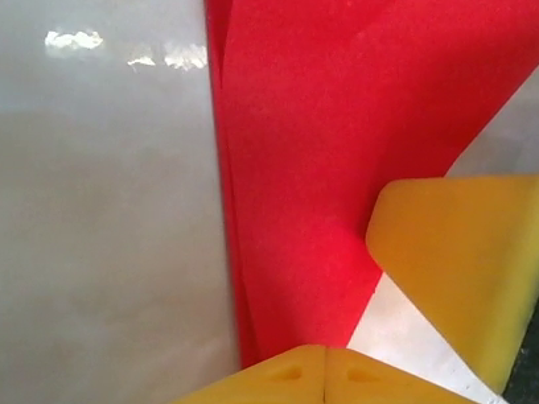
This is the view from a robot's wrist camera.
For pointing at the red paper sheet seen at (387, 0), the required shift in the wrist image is up.
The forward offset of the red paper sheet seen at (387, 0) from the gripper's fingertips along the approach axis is 3.3 cm.
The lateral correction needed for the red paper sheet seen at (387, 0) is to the right.
